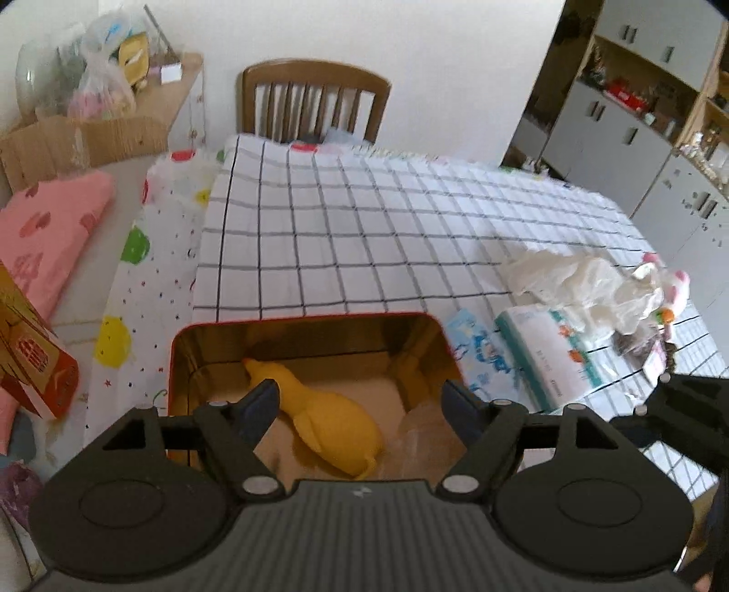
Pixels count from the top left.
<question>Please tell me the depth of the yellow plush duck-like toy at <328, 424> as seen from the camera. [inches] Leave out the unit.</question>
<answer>7.9</answer>
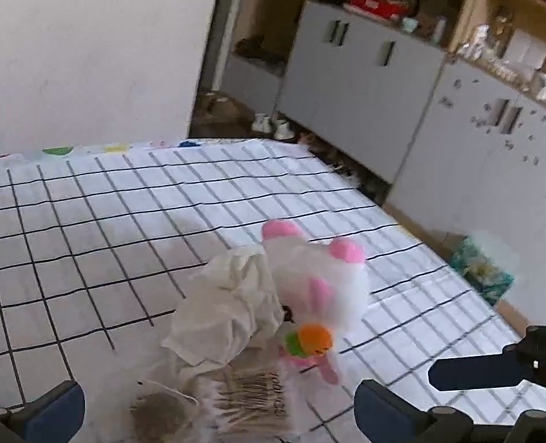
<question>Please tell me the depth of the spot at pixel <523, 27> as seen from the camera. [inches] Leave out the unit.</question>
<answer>70.4</answer>
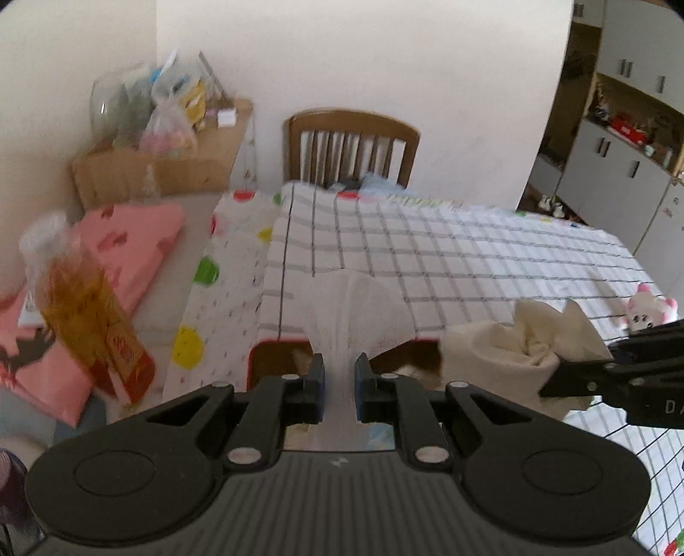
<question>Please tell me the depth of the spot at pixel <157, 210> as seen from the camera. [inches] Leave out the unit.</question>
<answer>17.1</answer>
